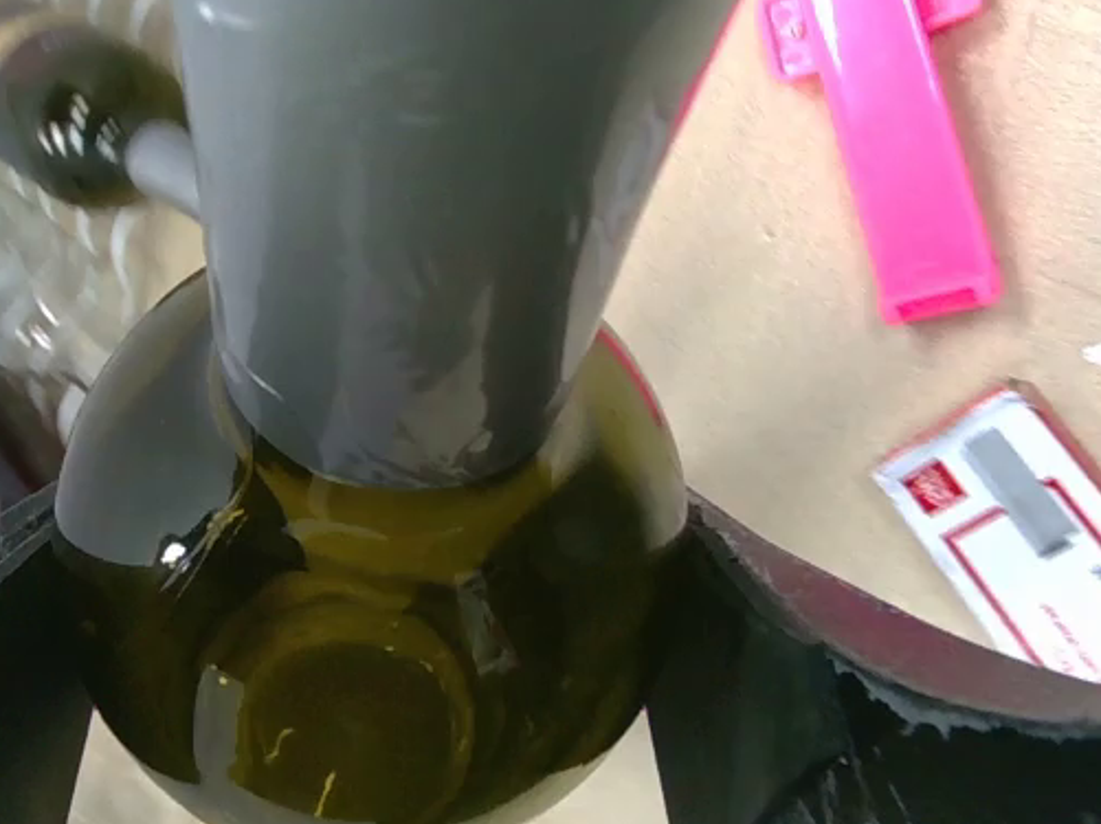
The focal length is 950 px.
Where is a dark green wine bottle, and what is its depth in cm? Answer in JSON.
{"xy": [368, 651], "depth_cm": 9.3}
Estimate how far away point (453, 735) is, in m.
0.095
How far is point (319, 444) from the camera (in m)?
0.087
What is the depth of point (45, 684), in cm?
10.9
